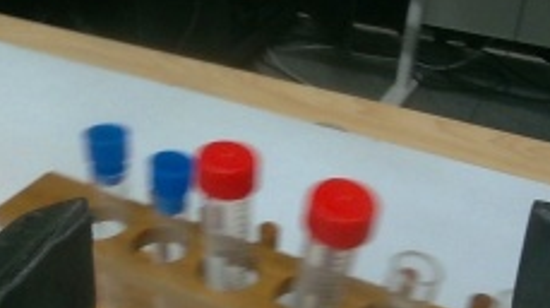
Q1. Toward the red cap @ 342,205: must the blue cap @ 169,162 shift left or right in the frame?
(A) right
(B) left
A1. (A) right

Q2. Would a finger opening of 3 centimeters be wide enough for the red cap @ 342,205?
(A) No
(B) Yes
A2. (B) Yes

